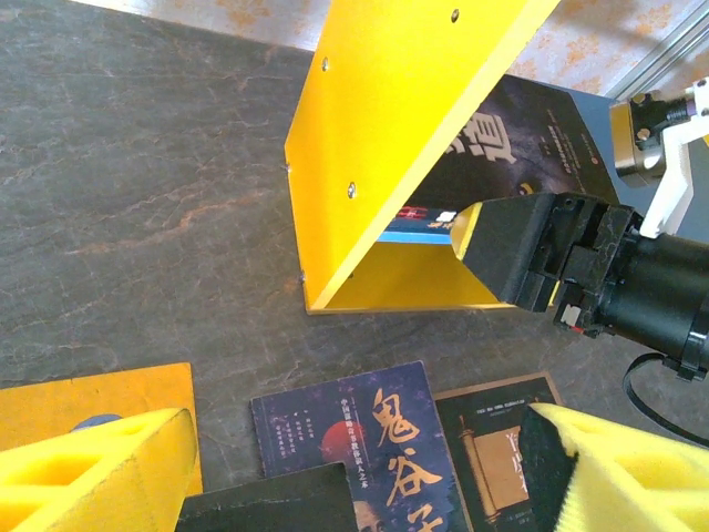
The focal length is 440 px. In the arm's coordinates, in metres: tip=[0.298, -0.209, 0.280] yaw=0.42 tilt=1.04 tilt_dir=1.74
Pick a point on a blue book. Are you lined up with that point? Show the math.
Blue book: pixel (372, 421)
Spot straight below the gripper: (217, 492)
Error right in the picture: about 0.116 m
Error up in the picture: about 0.054 m
Picture right, in the arm's axes = (cos(yaw), sin(yaw)) = (cos(0.42), sin(0.42)) = (0.913, 0.408)
Picture up, in the arm's axes = (-sin(yaw), cos(yaw)) = (-0.408, 0.913)
Move = error right * picture right + error up * picture up = 0.116 * (0.913, 0.408) + 0.054 * (-0.408, 0.913) = (0.084, 0.097) m
Goal = tip + move = (0.298, -0.209) + (0.084, 0.097) = (0.382, -0.112) m
Distance to move = sqrt(0.084^2 + 0.097^2) = 0.128 m
Lined up (within 0.02 m)? 0.128 >= 0.02, so no
